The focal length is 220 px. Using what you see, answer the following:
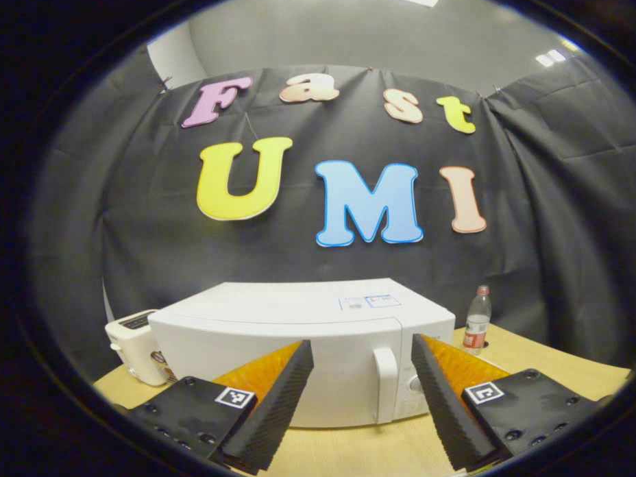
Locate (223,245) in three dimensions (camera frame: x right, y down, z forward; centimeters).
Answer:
(-30.7, 2.4, 65.9)

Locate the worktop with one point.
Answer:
(355,452)

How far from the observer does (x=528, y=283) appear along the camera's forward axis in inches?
23.68

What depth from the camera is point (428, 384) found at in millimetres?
81

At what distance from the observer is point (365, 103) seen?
753mm

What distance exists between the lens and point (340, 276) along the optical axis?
2.183 ft

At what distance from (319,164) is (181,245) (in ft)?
1.845

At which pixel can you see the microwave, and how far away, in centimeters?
(338,370), 21.0 centimeters

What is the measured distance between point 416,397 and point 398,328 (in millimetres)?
157

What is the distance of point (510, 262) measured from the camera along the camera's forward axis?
63.6 centimetres

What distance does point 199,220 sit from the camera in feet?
2.161

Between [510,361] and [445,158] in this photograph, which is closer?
[510,361]

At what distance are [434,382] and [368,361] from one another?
0.514ft

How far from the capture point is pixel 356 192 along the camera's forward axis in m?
0.688

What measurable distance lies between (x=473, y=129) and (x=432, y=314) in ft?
3.579

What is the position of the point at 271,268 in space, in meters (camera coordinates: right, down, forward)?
(-0.145, 0.103, 0.664)

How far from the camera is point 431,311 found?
23.6cm

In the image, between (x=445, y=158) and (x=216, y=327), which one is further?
(x=445, y=158)

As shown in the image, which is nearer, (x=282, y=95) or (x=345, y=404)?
(x=345, y=404)
